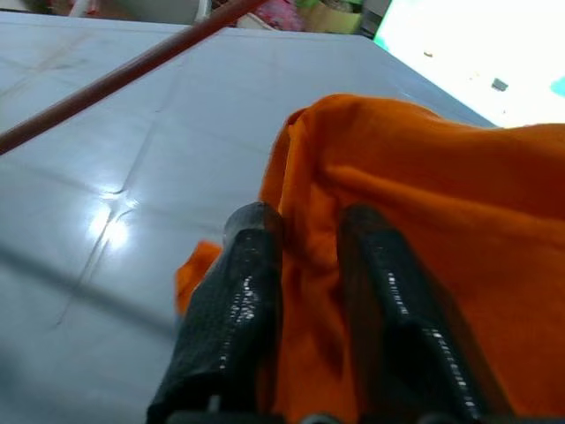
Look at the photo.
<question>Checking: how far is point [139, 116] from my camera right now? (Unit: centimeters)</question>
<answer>28.4</answer>
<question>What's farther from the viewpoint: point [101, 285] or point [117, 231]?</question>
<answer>point [117, 231]</answer>
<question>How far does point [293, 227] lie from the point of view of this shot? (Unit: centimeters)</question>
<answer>10.4</answer>
